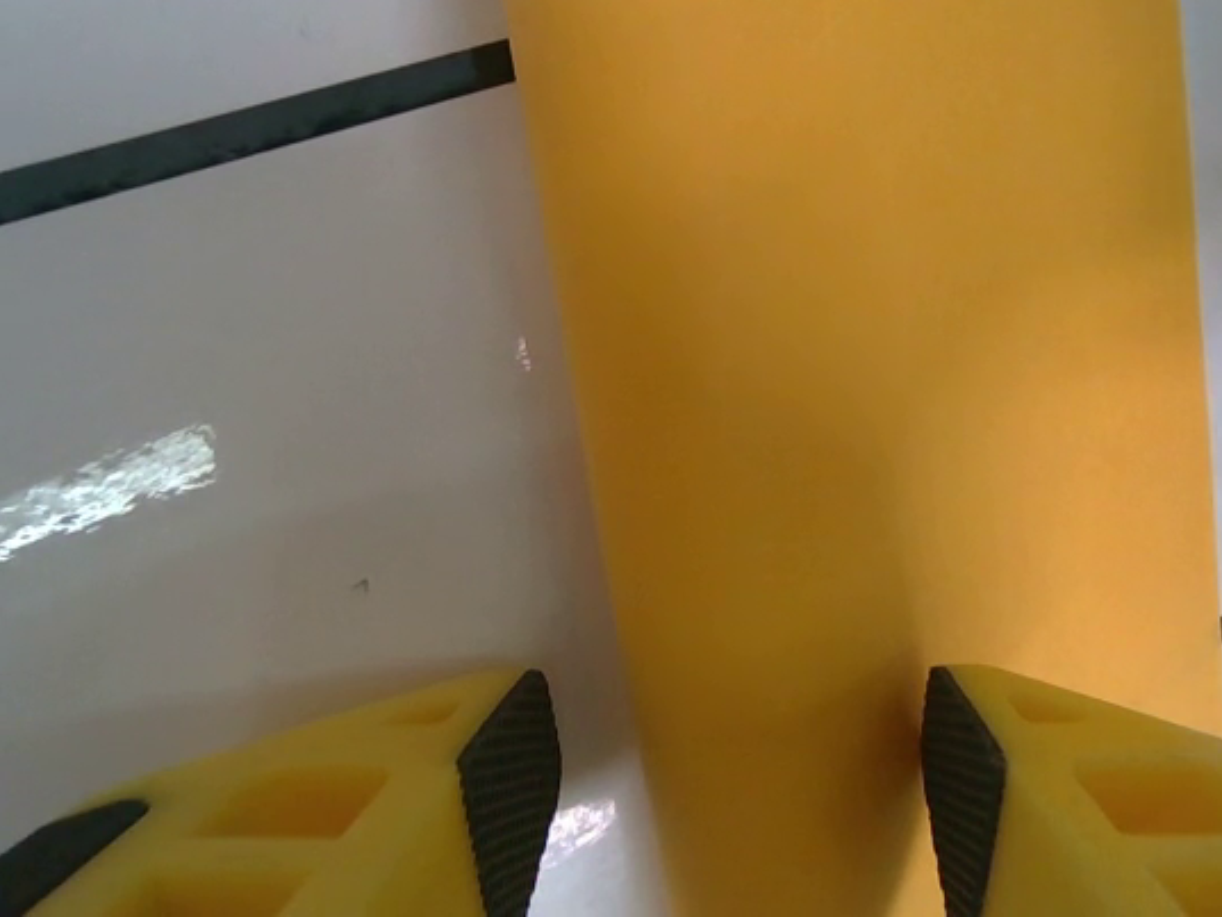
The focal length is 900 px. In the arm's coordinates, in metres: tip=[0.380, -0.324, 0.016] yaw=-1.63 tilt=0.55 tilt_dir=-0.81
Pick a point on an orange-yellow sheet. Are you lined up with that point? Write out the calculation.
Orange-yellow sheet: pixel (849, 73)
Spot straight below the gripper: (735, 704)
Gap right in the picture ≈ 0.011 m
Gap up in the picture ≈ 0.065 m
Picture right, in the arm's axes = (cos(yaw), sin(yaw)) = (cos(-1.63), sin(-1.63)) = (-0.059, -0.998)
Picture up, in the arm's axes = (-sin(yaw), cos(yaw)) = (0.998, -0.059)
Move = gap right * picture right + gap up * picture up = 0.011 * (-0.059, -0.998) + 0.065 * (0.998, -0.059) = (0.064, -0.015) m
Goal = tip + move = (0.380, -0.324) + (0.064, -0.015) = (0.444, -0.339) m
Distance to move = sqrt(0.064^2 + (-0.015)^2) = 0.066 m
Lined up (within 0.02 m)? 0.066 >= 0.02, so no
